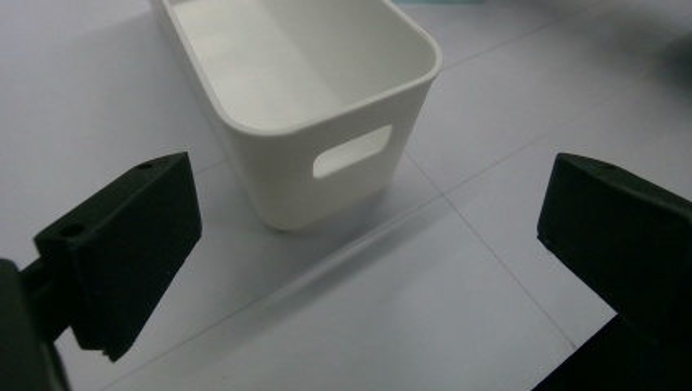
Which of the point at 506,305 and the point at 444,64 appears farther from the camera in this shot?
the point at 444,64

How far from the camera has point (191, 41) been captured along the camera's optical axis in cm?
28.6

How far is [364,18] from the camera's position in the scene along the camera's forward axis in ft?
0.61

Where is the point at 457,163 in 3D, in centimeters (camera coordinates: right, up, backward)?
(7.6, 2.1, -23.7)

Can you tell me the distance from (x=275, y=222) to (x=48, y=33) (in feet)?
0.88

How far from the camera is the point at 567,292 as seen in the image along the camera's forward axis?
194 mm

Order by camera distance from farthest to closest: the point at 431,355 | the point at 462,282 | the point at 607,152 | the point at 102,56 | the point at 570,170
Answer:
the point at 102,56 > the point at 607,152 > the point at 462,282 > the point at 431,355 > the point at 570,170

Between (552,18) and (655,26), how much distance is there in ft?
0.32

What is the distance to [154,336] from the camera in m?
0.17

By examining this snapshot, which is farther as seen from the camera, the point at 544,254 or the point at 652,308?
the point at 544,254

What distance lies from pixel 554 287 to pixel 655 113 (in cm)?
19.0

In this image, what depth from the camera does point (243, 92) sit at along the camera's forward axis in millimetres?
259

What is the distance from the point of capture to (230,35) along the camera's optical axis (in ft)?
0.96

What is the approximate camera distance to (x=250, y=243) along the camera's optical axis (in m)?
0.20

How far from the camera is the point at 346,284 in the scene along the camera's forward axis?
0.19 metres

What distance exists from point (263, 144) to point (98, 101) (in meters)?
0.20

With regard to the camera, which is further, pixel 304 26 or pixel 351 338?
pixel 304 26

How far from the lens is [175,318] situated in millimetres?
174

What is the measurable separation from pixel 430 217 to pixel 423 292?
0.154 feet

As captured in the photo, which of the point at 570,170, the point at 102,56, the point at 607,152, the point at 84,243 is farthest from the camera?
the point at 102,56

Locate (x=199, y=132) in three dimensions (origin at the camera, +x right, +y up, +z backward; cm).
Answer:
(-9.8, 4.2, -23.9)

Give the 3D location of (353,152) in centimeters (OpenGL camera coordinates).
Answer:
(0.6, 2.8, -23.5)

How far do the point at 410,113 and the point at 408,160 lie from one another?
8.2cm
